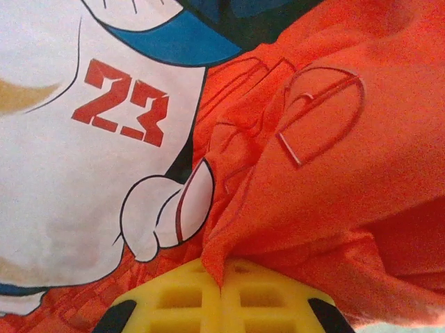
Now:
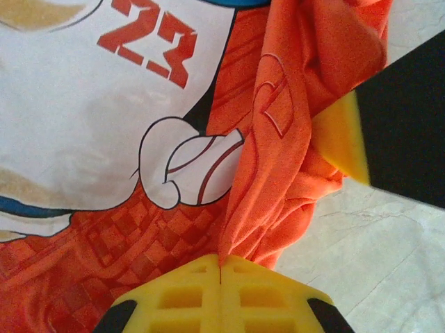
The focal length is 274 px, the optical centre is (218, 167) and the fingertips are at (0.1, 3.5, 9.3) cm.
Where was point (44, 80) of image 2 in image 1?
[21, 159]
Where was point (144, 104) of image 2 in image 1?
[121, 168]
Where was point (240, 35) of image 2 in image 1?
[212, 90]
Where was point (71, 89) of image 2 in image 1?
[47, 164]
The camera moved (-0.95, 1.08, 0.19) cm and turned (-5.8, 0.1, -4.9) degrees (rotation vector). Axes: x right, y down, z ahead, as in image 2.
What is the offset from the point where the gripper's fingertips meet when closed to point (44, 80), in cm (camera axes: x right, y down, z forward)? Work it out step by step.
Same point in image 1: (21, 159)
Lens distortion: small
With the camera's turn undone = (21, 159) rotated by (5.8, -0.1, 4.9) degrees = (21, 114)
Shift in y = 114 − 80 = 34 px
Pixels from centre = 114 − 167 = -53 px
Depth = (focal length × move down − pixels from centre × move ahead) ÷ shift = (274 × 1.08 − (-53) × 0.19) ÷ 34 = (295.92 − (-10.07)) ÷ 34 = 305.99 ÷ 34 = 9.0 cm
Right of the camera = (x − centre x) × depth ÷ focal length = (44 − 218) × 9.0 ÷ 274 = -5.7 cm
Down from the camera = (y − centre y) × depth ÷ focal length = (80 − 167) × 9.0 ÷ 274 = -2.9 cm
From the fingertips = (right, down, depth) − fingertips = (-5.7, -2.9, 9.0) − (0.1, 3.5, 9.3) = (-5.8, -6.4, -0.3) cm
Would closing now pinch that exact spot? no
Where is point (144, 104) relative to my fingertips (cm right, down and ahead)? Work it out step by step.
Same point in image 1: (121, 168)
Lens distortion: small
With the camera's turn undone = (121, 168) rotated by (5.8, -0.1, 4.9) degrees = (121, 132)
Shift in y = 132 − 104 = 28 px
Pixels from centre = 132 − 167 = -35 px
Depth = (focal length × move down − pixels from centre × move ahead) ÷ shift = (274 × 1.08 − (-35) × 0.19) ÷ 28 = (295.92 − (-6.65)) ÷ 28 = 302.57 ÷ 28 = 10.8 cm
Right of the camera = (x − centre x) × depth ÷ focal length = (144 − 218) × 10.8 ÷ 274 = -2.9 cm
Down from the camera = (y − centre y) × depth ÷ focal length = (104 − 167) × 10.8 ÷ 274 = -2.5 cm
From the fingertips = (right, down, depth) − fingertips = (-2.9, -2.5, 10.8) − (0.1, 3.5, 9.3) = (-3.0, -6.0, 1.5) cm
Would closing now pinch that exact spot? no
